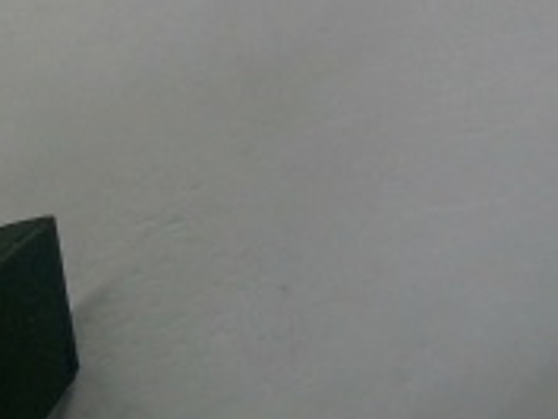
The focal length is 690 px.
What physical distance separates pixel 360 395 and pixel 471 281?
0.080ft

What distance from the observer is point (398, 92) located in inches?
4.69

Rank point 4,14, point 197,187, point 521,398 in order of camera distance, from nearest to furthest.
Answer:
1. point 521,398
2. point 197,187
3. point 4,14

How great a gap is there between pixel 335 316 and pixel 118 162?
45mm

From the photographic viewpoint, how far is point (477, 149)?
113 millimetres

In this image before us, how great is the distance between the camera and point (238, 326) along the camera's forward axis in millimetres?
101

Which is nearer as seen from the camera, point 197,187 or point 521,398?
point 521,398

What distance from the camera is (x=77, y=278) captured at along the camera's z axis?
0.106m

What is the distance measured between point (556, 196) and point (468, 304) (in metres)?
0.024

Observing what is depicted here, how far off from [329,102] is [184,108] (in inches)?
0.97

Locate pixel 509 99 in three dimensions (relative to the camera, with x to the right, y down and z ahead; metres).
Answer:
(0.040, -0.019, 0.117)

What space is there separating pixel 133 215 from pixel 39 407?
37mm

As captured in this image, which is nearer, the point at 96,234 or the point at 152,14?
the point at 96,234

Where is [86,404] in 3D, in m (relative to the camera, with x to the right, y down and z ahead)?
(-0.027, 0.027, 0.097)

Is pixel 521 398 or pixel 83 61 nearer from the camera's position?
pixel 521 398

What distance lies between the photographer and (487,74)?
120 millimetres

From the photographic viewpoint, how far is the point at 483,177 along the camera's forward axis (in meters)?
0.110

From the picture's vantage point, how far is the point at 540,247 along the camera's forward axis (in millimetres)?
103

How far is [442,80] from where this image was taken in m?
0.120

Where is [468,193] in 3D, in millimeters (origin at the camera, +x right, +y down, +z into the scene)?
(31, -3, 108)

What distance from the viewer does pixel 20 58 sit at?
128 mm

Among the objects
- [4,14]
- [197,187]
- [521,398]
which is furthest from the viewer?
[4,14]

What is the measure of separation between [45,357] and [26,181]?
0.134 feet
